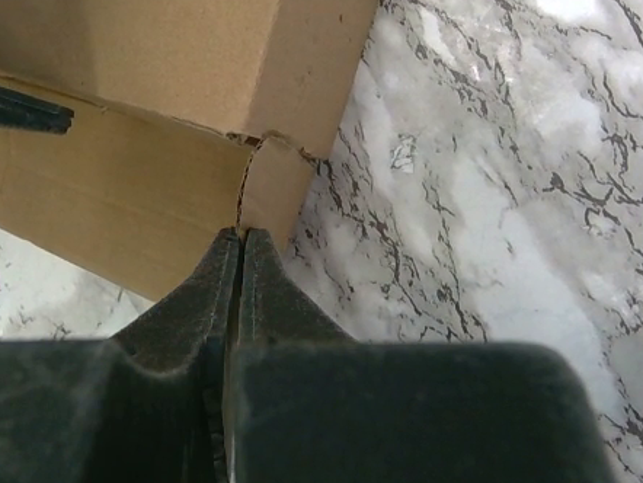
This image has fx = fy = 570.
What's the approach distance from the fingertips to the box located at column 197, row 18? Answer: Roughly 3.5 cm ahead of the tips.
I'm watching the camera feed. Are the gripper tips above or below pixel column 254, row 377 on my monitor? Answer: The gripper tips appear above pixel column 254, row 377 in the photo.
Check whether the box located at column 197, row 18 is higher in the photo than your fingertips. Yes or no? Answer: Yes.
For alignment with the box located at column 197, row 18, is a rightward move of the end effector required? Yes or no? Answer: no
